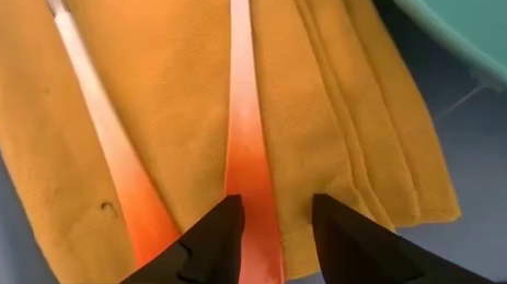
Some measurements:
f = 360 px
Q: Across and up/down, how far is the orange napkin at (160, 74) from where the TCP is pointing? In cm, please.
A: Left: 4 cm, up: 4 cm.
Q: Depth to the orange napkin at (160, 74), please. In cm, please.
A: Around 12 cm.
Q: fingertips—the utensil handle at (244, 141) distance? In cm, please.
A: Around 2 cm.
